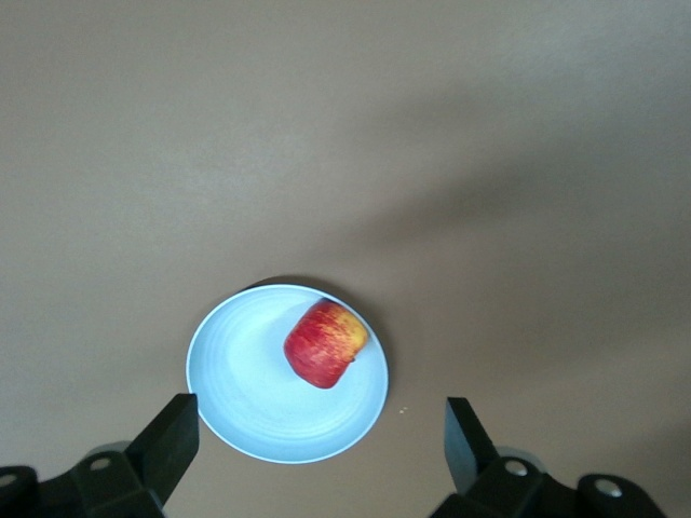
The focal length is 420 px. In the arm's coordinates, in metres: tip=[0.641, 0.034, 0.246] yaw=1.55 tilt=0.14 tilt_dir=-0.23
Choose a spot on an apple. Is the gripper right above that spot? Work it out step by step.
Apple: pixel (325, 340)
Spot straight below the gripper: (345, 270)
Offset right in the image ≈ -0.015 m
Offset up in the image ≈ -0.044 m
Image right, in the arm's axes = (cos(yaw), sin(yaw)) = (cos(1.55), sin(1.55)) = (0.021, 1.000)
Image up, in the arm's axes = (-sin(yaw), cos(yaw)) = (-1.000, 0.021)
Move = offset right · image right + offset up · image up = -0.015 · (0.021, 1.000) + (-0.044) · (-1.000, 0.021) = (0.044, -0.016) m
New position = tip + move = (0.641, 0.034) + (0.044, -0.016) = (0.685, 0.018) m
Length of the move = √(0.044² + (-0.016)²) = 0.047 m
Lined up (within 0.02 m)? 0.047 ≥ 0.02, so no
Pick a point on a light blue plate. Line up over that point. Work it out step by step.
Light blue plate: pixel (262, 409)
Spot straight below the gripper: (345, 270)
Offset right in the image ≈ -0.090 m
Offset up in the image ≈ -0.150 m
Image right, in the arm's axes = (cos(yaw), sin(yaw)) = (cos(1.55), sin(1.55)) = (0.021, 1.000)
Image up, in the arm's axes = (-sin(yaw), cos(yaw)) = (-1.000, 0.021)
Move = offset right · image right + offset up · image up = -0.090 · (0.021, 1.000) + (-0.150) · (-1.000, 0.021) = (0.148, -0.093) m
New position = tip + move = (0.641, 0.034) + (0.148, -0.093) = (0.789, -0.059) m
Length of the move = √(0.148² + (-0.093)²) = 0.175 m
Lined up before moving (within 0.02 m)? 0.175 ≥ 0.02, so no
